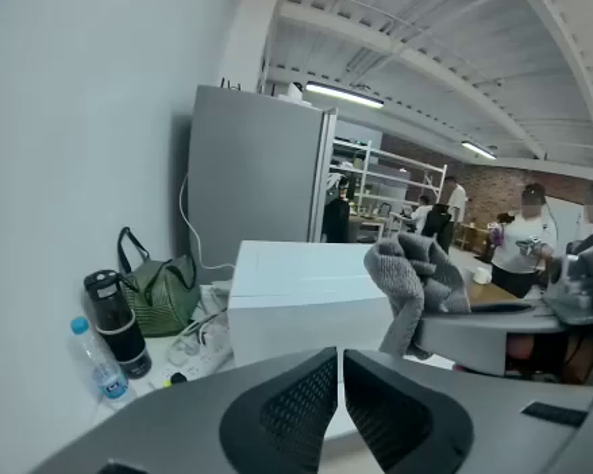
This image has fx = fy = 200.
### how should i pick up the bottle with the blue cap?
grip it gently around the middle and keep it upright so you don't crush it or knock it over.

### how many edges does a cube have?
a cube has 12 edges.

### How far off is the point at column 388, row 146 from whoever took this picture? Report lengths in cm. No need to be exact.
Roughly 379 cm from the viewpoint.

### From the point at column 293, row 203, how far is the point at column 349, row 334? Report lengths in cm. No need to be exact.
I get 61 cm.

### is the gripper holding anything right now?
no, there's nothing between the two black fingertips.

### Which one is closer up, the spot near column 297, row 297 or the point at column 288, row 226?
It's the spot near column 297, row 297.

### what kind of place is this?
an indoor workshop or lab space

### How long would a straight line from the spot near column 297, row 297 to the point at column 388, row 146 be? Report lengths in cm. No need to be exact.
Best guess: 442 cm.

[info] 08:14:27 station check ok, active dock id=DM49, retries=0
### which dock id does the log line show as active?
the active dock id is DM49.

